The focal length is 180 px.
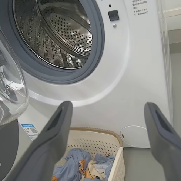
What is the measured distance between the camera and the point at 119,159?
1.489 feet

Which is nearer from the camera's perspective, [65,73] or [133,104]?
[133,104]

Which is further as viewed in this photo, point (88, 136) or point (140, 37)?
point (88, 136)

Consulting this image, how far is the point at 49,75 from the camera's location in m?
0.57

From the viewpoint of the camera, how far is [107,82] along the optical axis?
500mm

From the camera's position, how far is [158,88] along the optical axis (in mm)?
435

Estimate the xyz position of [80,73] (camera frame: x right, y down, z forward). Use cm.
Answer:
(-2.9, -4.8, 51.4)

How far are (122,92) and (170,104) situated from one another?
0.15m

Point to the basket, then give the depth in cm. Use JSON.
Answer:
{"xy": [114, 174], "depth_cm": 42.3}

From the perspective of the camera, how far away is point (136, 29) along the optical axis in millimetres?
367

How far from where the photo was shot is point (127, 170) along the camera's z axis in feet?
1.89

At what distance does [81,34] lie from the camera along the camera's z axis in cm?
79.1

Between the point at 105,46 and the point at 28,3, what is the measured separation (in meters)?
0.43

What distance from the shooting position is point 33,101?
62.4cm

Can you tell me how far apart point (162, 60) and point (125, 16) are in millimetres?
127

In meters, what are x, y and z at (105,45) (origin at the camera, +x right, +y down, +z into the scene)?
(0.036, -0.109, 0.436)

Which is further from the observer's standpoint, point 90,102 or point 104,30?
point 90,102

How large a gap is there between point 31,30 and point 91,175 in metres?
0.58
